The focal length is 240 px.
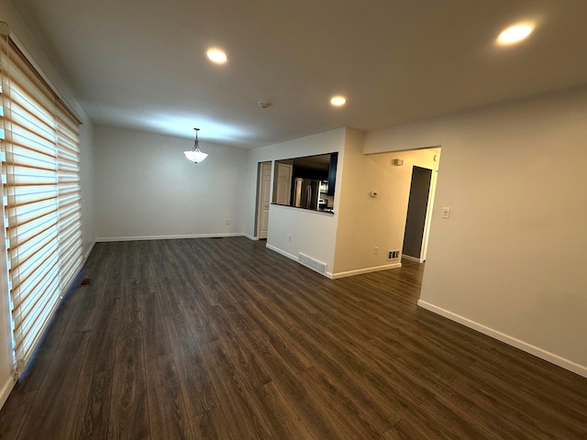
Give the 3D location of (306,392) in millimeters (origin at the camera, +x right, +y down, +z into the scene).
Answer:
(92, 1200, 1656)

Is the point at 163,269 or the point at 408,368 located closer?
the point at 408,368

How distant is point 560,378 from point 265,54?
3613 millimetres

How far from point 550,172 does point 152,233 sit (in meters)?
6.83

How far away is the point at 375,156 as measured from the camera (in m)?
4.09

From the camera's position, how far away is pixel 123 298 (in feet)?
9.27

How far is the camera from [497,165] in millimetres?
2518

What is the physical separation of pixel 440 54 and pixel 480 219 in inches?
70.8

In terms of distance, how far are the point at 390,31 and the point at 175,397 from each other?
9.07 feet

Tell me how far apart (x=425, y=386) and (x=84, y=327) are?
2.99 meters

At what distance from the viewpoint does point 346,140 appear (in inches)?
147

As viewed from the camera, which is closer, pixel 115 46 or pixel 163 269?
pixel 115 46

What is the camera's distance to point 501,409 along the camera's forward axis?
64.4 inches

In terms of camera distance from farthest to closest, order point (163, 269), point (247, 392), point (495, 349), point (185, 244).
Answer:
point (185, 244) > point (163, 269) > point (495, 349) > point (247, 392)

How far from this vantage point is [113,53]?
209cm

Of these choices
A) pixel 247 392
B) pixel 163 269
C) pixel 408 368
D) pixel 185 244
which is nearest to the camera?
pixel 247 392

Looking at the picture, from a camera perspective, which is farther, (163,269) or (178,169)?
(178,169)

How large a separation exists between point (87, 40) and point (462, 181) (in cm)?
386

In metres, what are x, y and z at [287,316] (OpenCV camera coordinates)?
(-0.07, 1.07, 2.64)

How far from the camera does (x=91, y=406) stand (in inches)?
57.3

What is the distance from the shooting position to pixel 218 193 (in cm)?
643

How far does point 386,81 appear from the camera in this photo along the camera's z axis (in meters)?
2.19

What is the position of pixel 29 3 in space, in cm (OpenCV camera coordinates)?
(-172, -141, 156)
